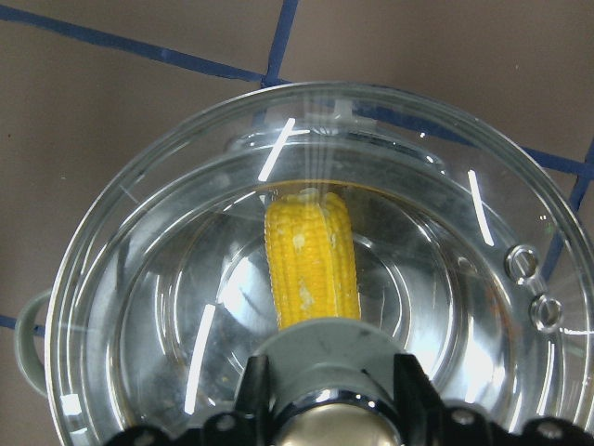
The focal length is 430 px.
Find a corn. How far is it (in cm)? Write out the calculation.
Pixel: (308, 236)
Opposite edges: (268, 262), (353, 251)
Apparent size = √((353 - 268)² + (262 - 251)²) = 86 px
Physical size ≈ 5.0 cm
Depth = focal length × physical size / apparent size = 430 × 5.0 / 86 = 25.0 cm
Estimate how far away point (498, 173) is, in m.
0.188
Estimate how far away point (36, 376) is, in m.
0.228
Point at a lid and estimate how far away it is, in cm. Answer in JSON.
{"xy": [473, 251], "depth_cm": 20.9}
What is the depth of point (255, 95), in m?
0.188
